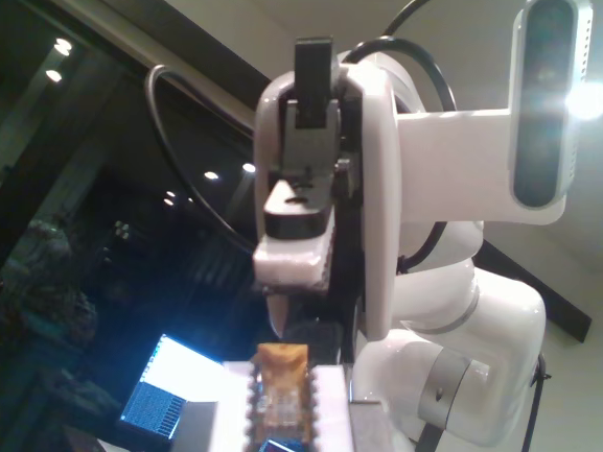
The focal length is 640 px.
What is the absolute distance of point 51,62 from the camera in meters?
2.817

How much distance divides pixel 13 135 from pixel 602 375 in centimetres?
288.9

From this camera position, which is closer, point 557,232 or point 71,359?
point 71,359

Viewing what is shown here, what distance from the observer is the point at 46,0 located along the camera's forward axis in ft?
8.514

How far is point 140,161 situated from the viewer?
307.8 cm

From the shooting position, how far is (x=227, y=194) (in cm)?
314.4

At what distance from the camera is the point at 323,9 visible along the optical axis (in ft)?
7.585

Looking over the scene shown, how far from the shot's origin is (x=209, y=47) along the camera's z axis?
2441 millimetres

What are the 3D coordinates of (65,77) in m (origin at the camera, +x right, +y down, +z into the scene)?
(-1.040, -0.653, 2.831)

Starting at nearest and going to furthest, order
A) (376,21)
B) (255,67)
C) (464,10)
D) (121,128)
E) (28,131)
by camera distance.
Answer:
(464,10) → (376,21) → (255,67) → (28,131) → (121,128)

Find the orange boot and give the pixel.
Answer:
(280, 379)

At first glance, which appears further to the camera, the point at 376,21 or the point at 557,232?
the point at 557,232

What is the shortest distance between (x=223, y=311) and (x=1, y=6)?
5.516 feet

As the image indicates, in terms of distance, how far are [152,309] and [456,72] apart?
1.751 meters

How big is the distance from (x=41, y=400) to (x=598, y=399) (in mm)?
2507

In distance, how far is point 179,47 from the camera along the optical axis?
250.4 centimetres

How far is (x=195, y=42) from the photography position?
244.6 centimetres

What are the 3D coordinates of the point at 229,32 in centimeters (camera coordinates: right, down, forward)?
(-27.2, -72.8, 242.0)

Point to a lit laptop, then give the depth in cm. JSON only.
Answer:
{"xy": [171, 390], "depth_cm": 230.3}
